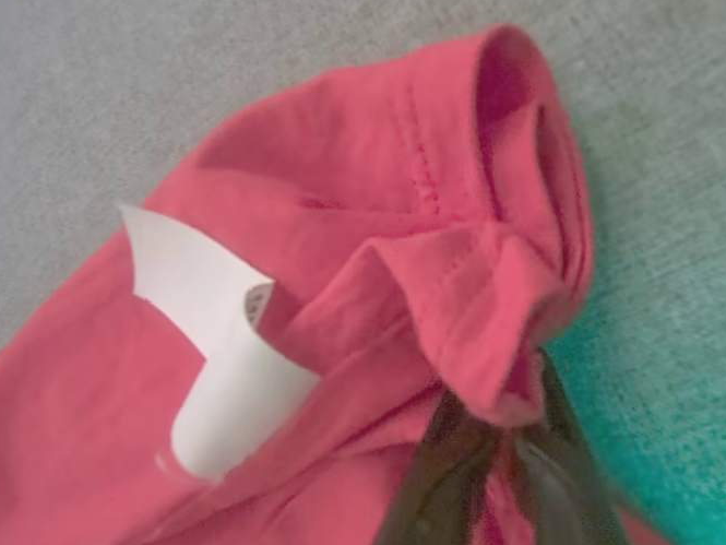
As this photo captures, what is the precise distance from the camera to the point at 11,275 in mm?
210

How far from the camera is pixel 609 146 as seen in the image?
88 mm

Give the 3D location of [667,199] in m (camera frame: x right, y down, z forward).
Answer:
(0.049, -0.013, 0.081)

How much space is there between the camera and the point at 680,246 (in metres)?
0.08

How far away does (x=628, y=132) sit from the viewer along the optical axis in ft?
0.28

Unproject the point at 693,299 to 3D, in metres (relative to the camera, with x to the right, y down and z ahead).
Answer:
(0.052, 0.004, 0.076)

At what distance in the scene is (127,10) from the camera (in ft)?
0.62

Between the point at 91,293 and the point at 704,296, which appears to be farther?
the point at 91,293

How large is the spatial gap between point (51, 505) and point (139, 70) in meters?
0.12

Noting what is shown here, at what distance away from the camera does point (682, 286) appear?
78mm

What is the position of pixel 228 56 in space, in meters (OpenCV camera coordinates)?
(-0.032, -0.054, 0.152)

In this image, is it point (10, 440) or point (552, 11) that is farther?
point (10, 440)

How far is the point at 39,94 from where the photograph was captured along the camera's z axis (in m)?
0.22

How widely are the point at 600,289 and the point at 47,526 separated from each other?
163 millimetres

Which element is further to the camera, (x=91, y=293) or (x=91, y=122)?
(x=91, y=122)

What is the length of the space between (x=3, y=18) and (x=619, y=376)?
28.1 centimetres

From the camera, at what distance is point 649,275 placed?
81mm

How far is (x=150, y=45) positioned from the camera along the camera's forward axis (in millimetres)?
176

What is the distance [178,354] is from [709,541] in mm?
115

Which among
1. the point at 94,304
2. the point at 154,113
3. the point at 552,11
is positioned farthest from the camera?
the point at 154,113

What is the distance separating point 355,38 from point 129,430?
0.11 meters

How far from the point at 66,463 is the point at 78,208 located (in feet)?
0.25

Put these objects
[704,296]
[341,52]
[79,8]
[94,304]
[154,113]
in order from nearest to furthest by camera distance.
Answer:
[704,296] → [341,52] → [94,304] → [154,113] → [79,8]
